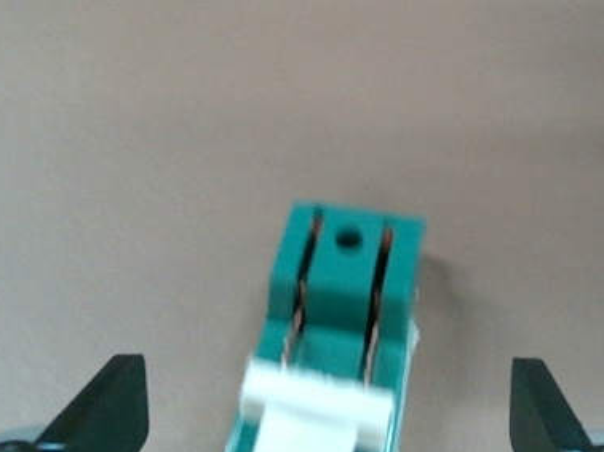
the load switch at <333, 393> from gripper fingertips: 0.3 in.
